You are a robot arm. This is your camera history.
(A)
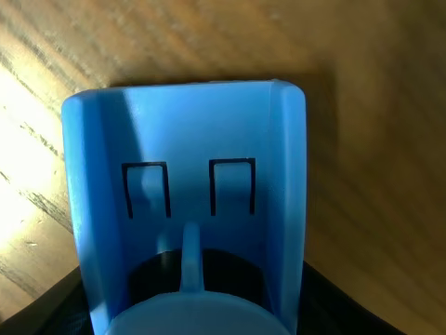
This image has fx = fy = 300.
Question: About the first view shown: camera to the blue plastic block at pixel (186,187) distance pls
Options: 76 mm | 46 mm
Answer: 76 mm

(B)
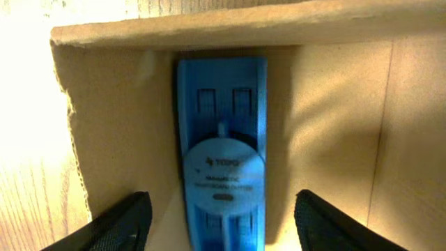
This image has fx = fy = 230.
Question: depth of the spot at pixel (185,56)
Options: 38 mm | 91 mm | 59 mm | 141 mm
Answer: 141 mm

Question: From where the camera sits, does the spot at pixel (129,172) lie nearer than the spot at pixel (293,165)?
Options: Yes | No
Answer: Yes

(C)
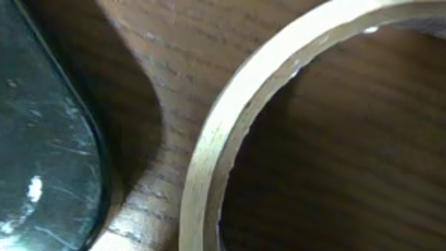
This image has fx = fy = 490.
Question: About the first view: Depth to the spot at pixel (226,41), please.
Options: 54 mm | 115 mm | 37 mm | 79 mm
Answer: 79 mm

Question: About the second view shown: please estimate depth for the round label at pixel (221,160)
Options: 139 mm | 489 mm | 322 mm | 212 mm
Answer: 139 mm

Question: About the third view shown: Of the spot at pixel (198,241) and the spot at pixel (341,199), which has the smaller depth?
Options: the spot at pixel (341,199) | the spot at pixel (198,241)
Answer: the spot at pixel (198,241)

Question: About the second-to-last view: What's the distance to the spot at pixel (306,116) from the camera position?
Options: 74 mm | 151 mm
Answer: 151 mm

